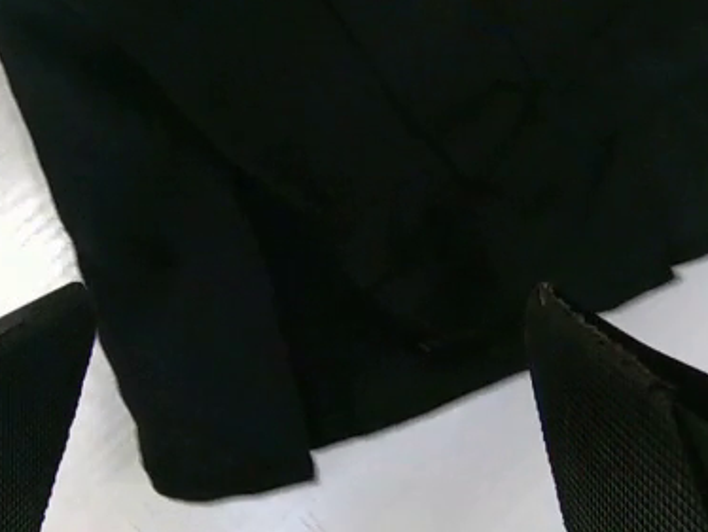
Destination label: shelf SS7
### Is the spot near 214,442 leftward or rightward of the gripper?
left

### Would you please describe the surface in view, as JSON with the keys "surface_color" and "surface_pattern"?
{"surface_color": "white", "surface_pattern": "mostly plain"}

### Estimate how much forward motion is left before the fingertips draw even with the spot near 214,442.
approx. 0.2 inches

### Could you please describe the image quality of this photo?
The photo is somewhat blurry, and the darkest areas show little detail.

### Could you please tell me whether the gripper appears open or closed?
The gripper appears open, with its two fingers set wide apart.

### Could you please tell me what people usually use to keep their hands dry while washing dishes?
Rubber gloves

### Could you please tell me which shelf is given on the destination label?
Shelf SS7

